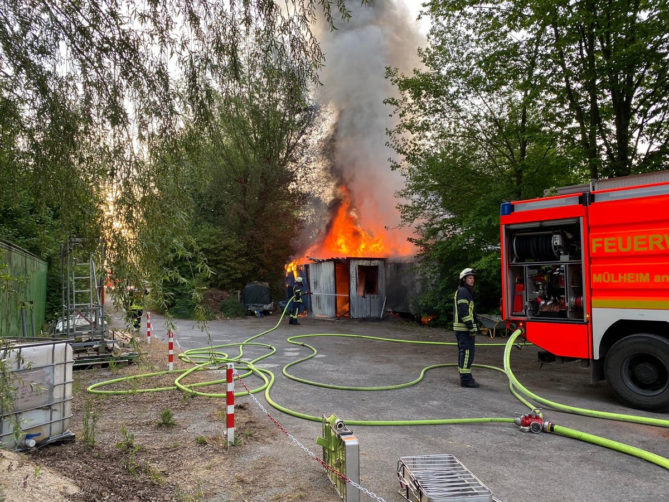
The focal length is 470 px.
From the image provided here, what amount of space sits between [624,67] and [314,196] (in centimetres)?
1723

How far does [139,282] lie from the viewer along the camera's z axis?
404 centimetres

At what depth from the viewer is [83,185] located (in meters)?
4.10

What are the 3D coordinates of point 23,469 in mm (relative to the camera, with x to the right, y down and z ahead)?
(-2425, 1707, 3641)

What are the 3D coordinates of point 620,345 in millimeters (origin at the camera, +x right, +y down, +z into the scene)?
(3796, 1255, 6199)

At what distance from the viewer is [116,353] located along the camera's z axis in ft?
30.5

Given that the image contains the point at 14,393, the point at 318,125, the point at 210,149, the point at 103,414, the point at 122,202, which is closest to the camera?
the point at 14,393

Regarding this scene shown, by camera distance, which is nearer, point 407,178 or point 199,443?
point 199,443

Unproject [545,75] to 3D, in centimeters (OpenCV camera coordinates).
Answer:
(491, -409, 1085)

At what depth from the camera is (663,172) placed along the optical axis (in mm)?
6160

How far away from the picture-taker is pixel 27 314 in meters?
10.9

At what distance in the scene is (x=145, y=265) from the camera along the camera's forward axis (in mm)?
4098

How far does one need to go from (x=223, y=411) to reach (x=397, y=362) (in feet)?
14.7

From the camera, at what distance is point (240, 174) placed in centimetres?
2408

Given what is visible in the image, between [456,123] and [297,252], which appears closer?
[456,123]

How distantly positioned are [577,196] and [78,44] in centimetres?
641

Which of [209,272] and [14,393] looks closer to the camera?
[14,393]

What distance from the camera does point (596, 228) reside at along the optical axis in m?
6.52

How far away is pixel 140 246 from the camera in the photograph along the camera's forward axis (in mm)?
4031

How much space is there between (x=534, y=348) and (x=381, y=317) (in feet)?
25.8

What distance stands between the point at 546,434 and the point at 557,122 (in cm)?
809

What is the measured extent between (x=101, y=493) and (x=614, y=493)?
409 cm

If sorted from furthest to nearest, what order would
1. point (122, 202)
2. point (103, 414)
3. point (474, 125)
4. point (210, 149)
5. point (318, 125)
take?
1. point (318, 125)
2. point (474, 125)
3. point (103, 414)
4. point (210, 149)
5. point (122, 202)
